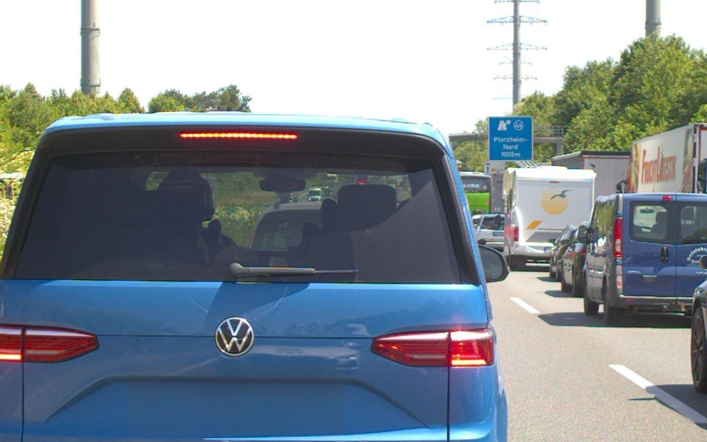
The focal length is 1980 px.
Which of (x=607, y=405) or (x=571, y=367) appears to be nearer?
(x=607, y=405)

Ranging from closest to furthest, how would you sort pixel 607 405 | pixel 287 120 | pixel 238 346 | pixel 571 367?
pixel 238 346, pixel 287 120, pixel 607 405, pixel 571 367

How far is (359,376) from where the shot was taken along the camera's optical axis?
6636mm

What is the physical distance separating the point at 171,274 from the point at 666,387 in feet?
39.1

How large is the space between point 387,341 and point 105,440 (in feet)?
3.31

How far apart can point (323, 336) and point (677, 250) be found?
22.1 metres

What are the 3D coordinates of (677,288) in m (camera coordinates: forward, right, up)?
(28.08, 4.60, -0.94)

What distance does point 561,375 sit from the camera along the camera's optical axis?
1926cm

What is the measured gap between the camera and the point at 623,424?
577 inches

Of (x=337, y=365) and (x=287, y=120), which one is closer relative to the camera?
(x=337, y=365)

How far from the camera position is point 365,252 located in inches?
269

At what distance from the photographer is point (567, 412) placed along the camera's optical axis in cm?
1560

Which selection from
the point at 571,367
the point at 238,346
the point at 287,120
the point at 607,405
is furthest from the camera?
the point at 571,367

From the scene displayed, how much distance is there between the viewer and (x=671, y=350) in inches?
905

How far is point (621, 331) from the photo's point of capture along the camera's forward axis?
2703 centimetres

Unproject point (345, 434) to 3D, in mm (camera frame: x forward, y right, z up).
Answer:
(6668, -26, -712)

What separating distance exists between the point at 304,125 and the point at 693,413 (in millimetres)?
9128

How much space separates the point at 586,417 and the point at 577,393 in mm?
2144

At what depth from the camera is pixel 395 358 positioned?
6661 mm

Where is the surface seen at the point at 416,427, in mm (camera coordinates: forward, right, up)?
(6683, 213, -694)

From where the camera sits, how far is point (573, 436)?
45.1ft

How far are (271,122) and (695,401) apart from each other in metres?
10.3

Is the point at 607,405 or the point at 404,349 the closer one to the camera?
the point at 404,349
